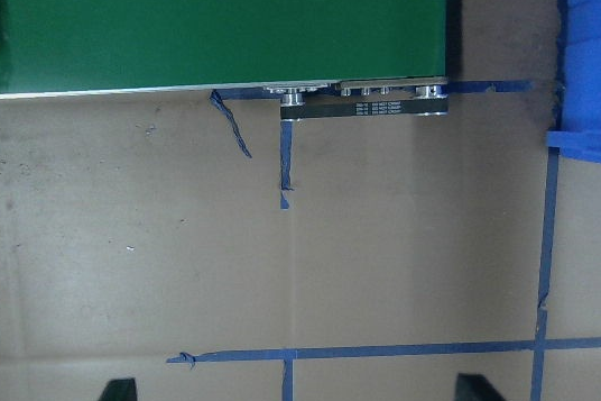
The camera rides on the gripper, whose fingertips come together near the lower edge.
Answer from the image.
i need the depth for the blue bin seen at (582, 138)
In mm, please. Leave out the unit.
408
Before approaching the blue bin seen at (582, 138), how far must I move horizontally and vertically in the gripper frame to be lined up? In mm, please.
245 to the right; 78 up
